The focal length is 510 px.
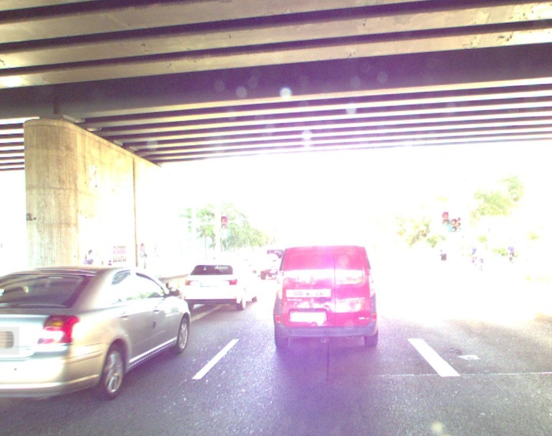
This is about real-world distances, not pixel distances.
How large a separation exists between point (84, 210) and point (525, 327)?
36.2 feet

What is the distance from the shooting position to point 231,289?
45.4ft

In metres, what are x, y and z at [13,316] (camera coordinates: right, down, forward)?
(-2.38, 0.91, 4.86)

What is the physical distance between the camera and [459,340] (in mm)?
8583

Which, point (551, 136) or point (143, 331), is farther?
point (551, 136)

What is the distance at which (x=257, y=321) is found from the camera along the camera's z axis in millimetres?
11725

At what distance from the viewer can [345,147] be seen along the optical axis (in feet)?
59.3

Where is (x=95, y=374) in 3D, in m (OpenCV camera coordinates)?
(-1.80, 1.57, 5.22)

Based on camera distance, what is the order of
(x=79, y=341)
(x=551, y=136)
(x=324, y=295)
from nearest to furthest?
(x=79, y=341)
(x=324, y=295)
(x=551, y=136)

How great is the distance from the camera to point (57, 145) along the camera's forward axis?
13025 millimetres

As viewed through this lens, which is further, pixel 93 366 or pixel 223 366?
pixel 223 366

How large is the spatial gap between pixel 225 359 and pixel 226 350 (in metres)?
0.66

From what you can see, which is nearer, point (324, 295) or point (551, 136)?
point (324, 295)

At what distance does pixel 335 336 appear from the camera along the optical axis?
7687mm

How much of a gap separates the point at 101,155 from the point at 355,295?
9.84m

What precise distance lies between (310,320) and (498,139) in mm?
12620

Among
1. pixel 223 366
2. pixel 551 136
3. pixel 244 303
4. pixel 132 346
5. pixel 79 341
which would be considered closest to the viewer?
pixel 79 341

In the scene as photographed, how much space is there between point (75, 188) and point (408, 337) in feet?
29.7

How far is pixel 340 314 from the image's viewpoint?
7.78m

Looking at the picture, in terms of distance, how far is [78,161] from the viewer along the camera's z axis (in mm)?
13654

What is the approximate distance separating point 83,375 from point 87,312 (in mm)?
655

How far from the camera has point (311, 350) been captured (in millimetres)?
7985

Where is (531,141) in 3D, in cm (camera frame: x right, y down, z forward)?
(903, -263, 1723)
